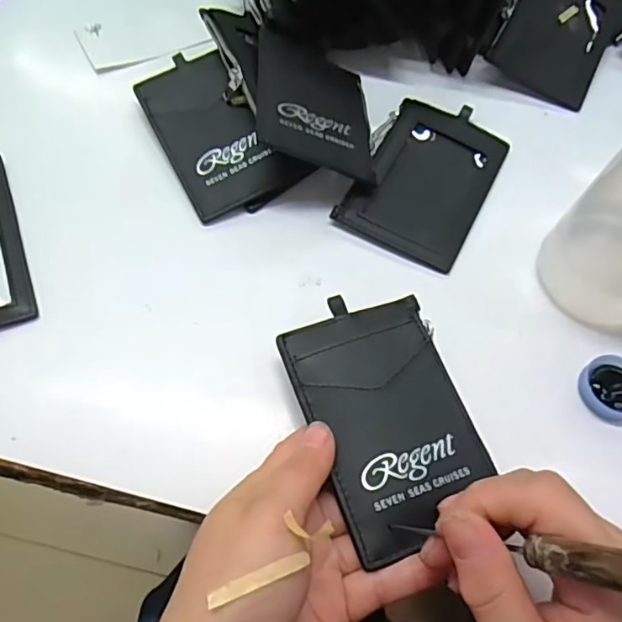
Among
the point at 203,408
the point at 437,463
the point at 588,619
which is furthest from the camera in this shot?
the point at 203,408

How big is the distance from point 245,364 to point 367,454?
7.9 cm

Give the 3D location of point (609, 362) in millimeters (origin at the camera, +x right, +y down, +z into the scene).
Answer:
(149, 26, 283)

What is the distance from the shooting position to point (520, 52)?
0.385 metres

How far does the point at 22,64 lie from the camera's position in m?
0.374

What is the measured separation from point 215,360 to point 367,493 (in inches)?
4.01

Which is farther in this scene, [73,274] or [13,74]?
[13,74]

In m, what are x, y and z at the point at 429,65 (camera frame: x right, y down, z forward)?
(0.083, -0.172, 0.397)

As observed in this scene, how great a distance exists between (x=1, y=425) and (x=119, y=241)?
0.369ft

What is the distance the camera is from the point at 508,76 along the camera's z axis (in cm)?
38.7

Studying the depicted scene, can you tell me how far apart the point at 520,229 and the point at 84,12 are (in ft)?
1.101

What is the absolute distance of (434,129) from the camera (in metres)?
0.357

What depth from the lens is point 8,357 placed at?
27.8 centimetres

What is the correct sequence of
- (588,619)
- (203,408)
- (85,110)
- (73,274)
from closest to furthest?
(588,619)
(203,408)
(73,274)
(85,110)

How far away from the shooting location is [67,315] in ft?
0.957

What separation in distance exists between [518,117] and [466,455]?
238mm

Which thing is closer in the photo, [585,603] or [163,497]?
[585,603]

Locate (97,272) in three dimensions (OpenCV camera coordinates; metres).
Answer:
(-0.115, -0.021, 0.306)

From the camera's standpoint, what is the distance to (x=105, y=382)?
0.913 ft

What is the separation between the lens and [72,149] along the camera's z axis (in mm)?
345

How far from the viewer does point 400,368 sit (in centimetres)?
26.3

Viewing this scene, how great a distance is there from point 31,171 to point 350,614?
289 millimetres

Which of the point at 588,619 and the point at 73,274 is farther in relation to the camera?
the point at 73,274
